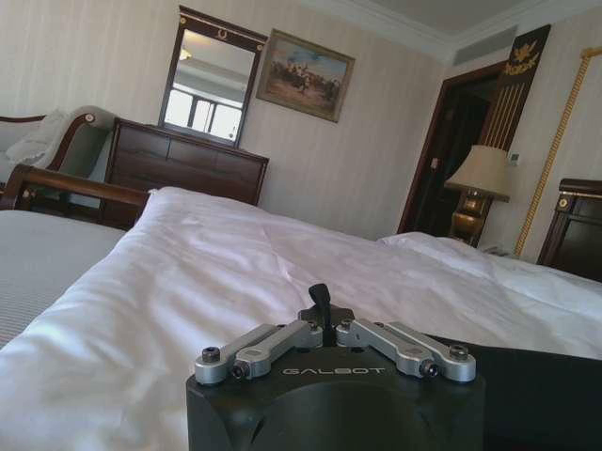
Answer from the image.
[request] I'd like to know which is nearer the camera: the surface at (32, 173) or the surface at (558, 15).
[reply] The surface at (32, 173) is the nearer one.
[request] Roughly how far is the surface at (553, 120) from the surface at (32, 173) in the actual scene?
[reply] It's about 2.82 meters.
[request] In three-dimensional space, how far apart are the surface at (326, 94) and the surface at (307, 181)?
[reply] My estimate is 0.83 meters.
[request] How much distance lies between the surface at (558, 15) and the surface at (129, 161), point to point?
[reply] The distance is about 3.17 meters.
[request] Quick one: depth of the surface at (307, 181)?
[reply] 3.57 meters.
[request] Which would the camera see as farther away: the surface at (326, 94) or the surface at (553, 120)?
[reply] Farther: the surface at (326, 94)
